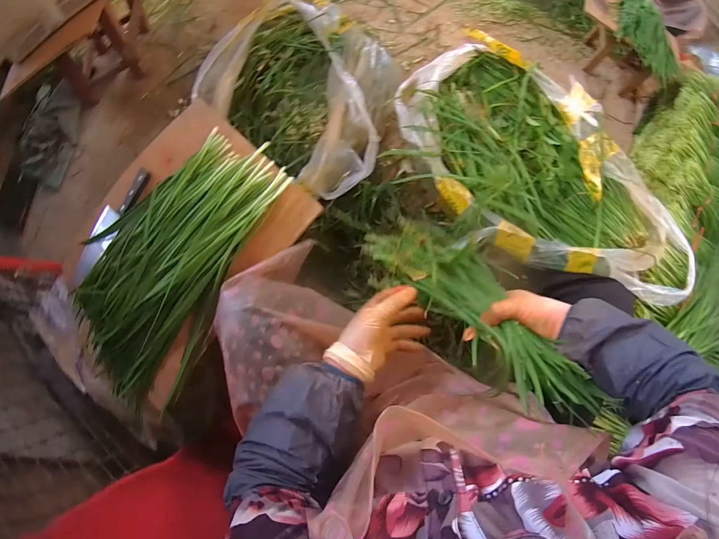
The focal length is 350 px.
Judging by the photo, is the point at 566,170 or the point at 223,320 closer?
the point at 223,320

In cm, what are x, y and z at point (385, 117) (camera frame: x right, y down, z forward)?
(5.8, -40.1, 87.7)

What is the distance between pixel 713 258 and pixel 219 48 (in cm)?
136.2

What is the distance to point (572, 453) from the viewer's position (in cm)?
22.3

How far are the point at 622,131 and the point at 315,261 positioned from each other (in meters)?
1.22

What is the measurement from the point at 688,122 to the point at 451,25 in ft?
2.79

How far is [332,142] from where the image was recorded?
2.487 ft

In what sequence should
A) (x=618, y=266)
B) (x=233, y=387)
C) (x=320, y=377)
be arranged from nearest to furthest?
(x=320, y=377) → (x=233, y=387) → (x=618, y=266)

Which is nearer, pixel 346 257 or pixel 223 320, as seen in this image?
pixel 223 320

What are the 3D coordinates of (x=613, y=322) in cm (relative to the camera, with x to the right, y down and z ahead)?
(25.9, 6.1, 29.5)

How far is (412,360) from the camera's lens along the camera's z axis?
18.79 inches

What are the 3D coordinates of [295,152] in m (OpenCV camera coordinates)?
(-0.161, -0.275, 0.809)

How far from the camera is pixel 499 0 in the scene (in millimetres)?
1053

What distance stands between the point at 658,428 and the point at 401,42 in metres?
1.17

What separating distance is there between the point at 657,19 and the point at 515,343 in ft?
4.67

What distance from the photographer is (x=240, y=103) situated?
77.6 cm

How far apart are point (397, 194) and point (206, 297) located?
1.718ft

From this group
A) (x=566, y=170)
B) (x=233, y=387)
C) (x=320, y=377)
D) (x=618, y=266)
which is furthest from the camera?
(x=566, y=170)

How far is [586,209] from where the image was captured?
56.5 centimetres

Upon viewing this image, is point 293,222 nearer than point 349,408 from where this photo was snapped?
No

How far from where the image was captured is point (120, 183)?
594 mm

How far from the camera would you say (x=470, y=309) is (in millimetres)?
414

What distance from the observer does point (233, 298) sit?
0.44 m
